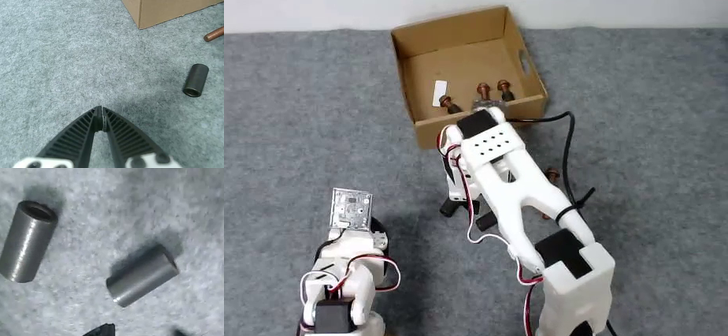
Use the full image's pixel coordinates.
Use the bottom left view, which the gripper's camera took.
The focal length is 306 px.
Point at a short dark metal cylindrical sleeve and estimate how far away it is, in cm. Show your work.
Pixel: (141, 275)
Edge pixels: (111, 294), (171, 256)
Size in pixels = sqrt((171 - 111)^2 + (294 - 256)^2) = 71 px
Actual size ≈ 3.8 cm
Depth = focal length * actual size / size in pixels = 306 * 3.8 / 71 = 16.4 cm
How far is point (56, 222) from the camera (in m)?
0.139
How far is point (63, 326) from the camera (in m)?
0.180
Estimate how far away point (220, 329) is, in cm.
19.0
